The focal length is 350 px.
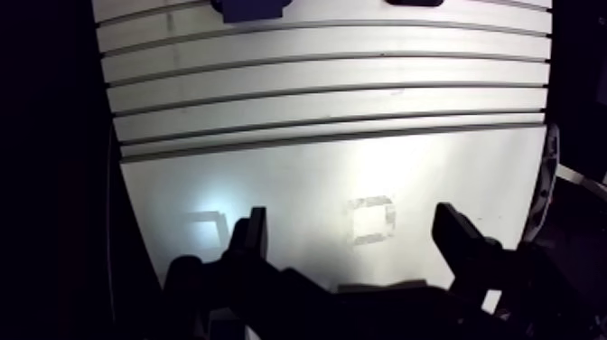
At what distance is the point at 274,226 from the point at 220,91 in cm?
24.9

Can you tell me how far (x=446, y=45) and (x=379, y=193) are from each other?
0.275m

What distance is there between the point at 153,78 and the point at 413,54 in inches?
16.05

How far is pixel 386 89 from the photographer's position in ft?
1.701

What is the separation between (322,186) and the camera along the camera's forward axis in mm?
571

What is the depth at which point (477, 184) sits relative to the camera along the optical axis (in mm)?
589

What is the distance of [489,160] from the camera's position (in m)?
0.568

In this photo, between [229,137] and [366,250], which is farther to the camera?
[366,250]

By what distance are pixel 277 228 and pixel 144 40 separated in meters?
0.382

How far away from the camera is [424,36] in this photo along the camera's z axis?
1.589 feet

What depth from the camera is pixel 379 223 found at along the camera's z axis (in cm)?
61.0

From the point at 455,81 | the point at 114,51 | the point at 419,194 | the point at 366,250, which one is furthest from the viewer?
the point at 366,250

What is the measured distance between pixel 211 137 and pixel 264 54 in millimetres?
153

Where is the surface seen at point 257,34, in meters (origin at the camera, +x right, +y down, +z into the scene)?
(-0.047, -0.201, 0.473)

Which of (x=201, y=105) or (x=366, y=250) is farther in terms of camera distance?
(x=366, y=250)

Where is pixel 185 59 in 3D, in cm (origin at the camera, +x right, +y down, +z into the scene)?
(-15.5, -16.9, 47.9)

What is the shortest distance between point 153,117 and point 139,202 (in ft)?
0.499

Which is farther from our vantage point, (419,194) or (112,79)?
(419,194)

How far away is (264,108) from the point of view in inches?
20.48

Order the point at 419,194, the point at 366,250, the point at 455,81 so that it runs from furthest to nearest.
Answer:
the point at 366,250 > the point at 419,194 > the point at 455,81

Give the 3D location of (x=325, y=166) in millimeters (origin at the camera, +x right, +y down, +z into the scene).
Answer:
(57, -11, 557)

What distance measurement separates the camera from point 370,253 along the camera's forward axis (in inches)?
25.17

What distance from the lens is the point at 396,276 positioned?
67.1cm
